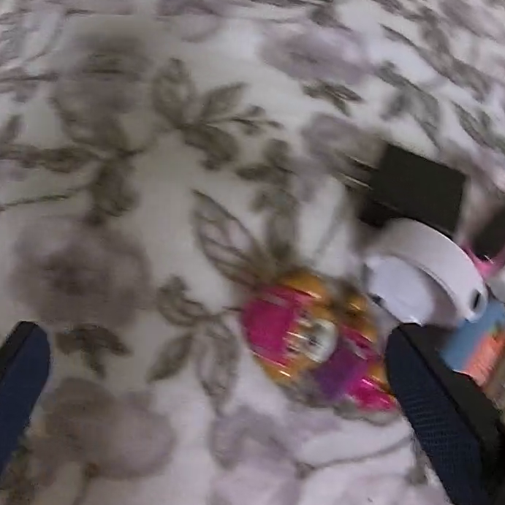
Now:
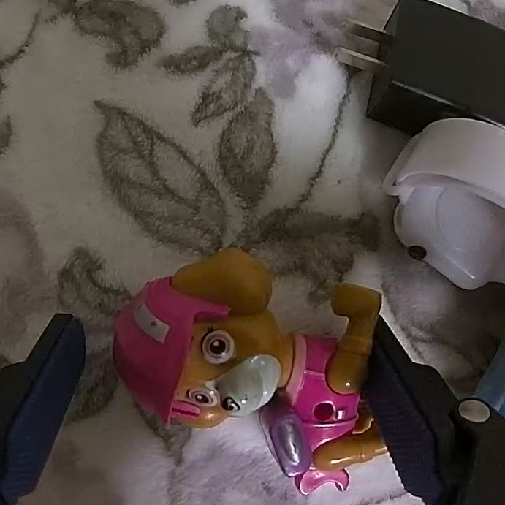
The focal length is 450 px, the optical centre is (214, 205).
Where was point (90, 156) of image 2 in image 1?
[187, 221]
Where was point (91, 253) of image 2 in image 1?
[182, 279]
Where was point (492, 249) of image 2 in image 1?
[425, 302]
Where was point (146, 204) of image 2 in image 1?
[219, 255]
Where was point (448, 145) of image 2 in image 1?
[400, 236]
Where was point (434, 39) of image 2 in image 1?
[399, 172]
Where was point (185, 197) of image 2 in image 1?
[243, 254]
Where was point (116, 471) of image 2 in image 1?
[177, 416]
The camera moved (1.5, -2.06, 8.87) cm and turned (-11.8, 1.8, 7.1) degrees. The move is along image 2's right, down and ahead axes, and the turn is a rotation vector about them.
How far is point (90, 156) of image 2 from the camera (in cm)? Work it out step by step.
In image 1: (187, 221)
Lens distortion: small
With the camera's turn undone = (187, 221) rotated by (11.8, -1.8, -7.1) degrees = (169, 132)
Parallax in x = 169 − 90 = 79 px
Pixels from centre = 169 − 214 = -45 px
Depth = (focal length × move right − pixels from centre × move ahead) / parallax = (450 × 1.5 − (-45) × 8.87) / 79 = (675 − (-399.15)) / 79 = 1074.15 / 79 = 13.6 cm
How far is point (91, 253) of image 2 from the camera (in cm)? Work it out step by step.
In image 1: (182, 279)
Lens distortion: small
With the camera's turn undone = (182, 279) rotated by (11.8, -1.8, -7.1) degrees = (172, 190)
Parallax in x = 172 − 91 = 81 px
Pixels from centre = 172 − 214 = -42 px
Depth = (focal length × move right − pixels from centre × move ahead) / parallax = (450 × 1.5 − (-42) × 8.87) / 81 = (675 − (-372.54)) / 81 = 1047.54 / 81 = 12.9 cm
